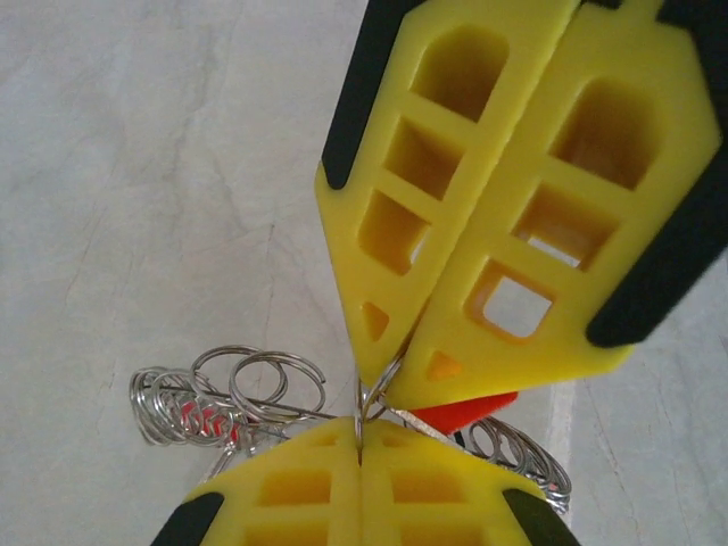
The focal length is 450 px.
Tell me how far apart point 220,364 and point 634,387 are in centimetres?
22.8

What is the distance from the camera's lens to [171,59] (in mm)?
344

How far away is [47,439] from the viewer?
0.227 meters

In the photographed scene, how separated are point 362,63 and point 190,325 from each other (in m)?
0.223

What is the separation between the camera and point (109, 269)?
0.268 m

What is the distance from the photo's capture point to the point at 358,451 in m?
0.076

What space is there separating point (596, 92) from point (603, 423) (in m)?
0.234

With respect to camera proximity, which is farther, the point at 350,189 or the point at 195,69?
the point at 195,69

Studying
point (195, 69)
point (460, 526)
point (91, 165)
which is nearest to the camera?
point (460, 526)

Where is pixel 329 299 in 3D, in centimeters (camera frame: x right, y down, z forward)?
(-1.6, 1.5, 26.2)

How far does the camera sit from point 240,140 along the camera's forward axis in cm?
31.1

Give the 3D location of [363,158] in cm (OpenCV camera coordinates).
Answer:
(0.1, -1.7, 6.4)

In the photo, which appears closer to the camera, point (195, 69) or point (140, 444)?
point (140, 444)

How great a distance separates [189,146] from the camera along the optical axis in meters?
0.308

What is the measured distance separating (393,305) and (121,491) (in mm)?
219

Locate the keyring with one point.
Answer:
(378, 393)

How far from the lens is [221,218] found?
28.4cm

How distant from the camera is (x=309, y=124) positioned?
318mm
